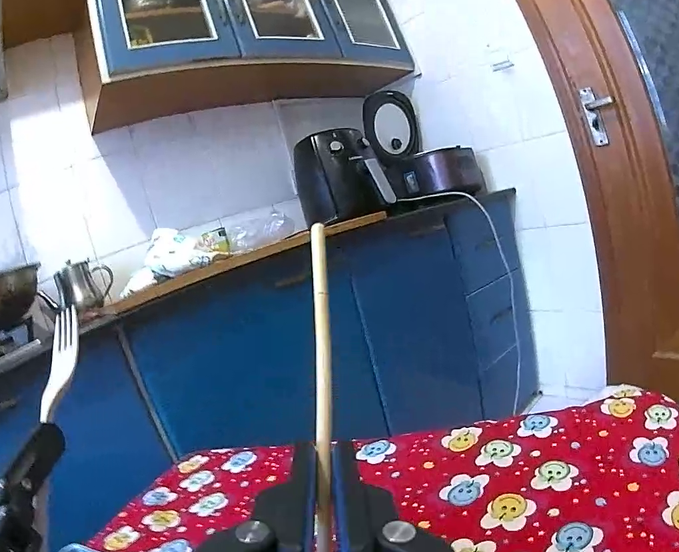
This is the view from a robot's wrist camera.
Does the spot at 526,87 fall at a range of less than 0.5 meters from the camera? Answer: No.
From this vantage point, how far off is the table at 586,487? Give it in metres. Reply in plain English. Answer: Measured from the camera, the table at 586,487 is 0.228 meters away.
Is the spot at 172,107 nearer the camera than the spot at 175,375, or is it the reverse? Reply in plain English. Answer: Of the spot at 172,107 and the spot at 175,375, the shallower in depth is the spot at 175,375.
Estimate, in the real 3D scene, the distance from the spot at 175,375 to the table at 586,487. Give it in metres. Reply in plain English. Answer: The vector from the spot at 175,375 to the table at 586,487 has a length of 0.606 meters.
